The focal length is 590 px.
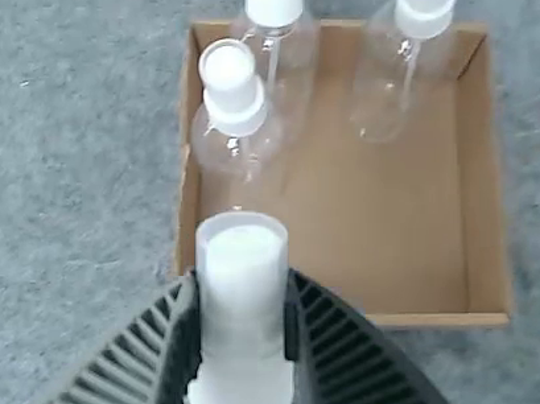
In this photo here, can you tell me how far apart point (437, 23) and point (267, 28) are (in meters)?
0.07

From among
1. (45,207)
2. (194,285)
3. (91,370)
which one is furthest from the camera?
(45,207)

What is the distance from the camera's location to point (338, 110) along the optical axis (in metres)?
0.36

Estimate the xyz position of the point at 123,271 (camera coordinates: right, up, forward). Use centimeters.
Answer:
(-8.3, -3.9, 33.7)

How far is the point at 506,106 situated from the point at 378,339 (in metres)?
0.30

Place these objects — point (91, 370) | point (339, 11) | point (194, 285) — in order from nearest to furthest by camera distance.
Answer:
point (91, 370), point (194, 285), point (339, 11)

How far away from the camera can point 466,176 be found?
13.56 inches

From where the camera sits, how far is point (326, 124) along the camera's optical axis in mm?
361

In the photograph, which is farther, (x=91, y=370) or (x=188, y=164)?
(x=188, y=164)

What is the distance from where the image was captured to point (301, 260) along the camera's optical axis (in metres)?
0.34

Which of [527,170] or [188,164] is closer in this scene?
[188,164]

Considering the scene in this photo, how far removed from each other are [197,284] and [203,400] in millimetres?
30

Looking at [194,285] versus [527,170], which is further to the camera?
[527,170]

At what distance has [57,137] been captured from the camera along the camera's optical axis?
364 mm

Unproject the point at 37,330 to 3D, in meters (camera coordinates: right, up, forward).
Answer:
(-0.127, -0.071, 0.326)

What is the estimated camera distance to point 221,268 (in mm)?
126

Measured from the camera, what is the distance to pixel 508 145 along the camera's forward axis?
1.181ft

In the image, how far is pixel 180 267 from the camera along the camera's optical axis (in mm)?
291

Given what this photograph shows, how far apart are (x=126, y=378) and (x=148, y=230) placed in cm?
25.1

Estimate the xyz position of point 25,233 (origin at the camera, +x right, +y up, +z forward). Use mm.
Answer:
(-141, -18, 345)

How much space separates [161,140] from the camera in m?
0.36

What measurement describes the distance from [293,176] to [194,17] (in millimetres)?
126

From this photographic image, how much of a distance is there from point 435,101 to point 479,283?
0.380 ft
